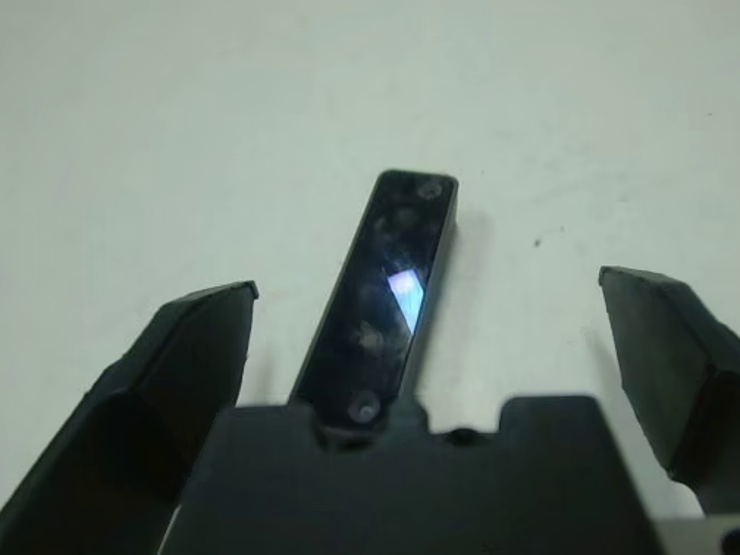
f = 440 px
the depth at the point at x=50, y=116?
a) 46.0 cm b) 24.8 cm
b
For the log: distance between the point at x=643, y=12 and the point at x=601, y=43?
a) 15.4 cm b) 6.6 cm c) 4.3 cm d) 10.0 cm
c
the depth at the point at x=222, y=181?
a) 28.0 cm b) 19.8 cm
b
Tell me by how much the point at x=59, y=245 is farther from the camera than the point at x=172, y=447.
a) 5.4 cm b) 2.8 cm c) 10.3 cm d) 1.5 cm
c
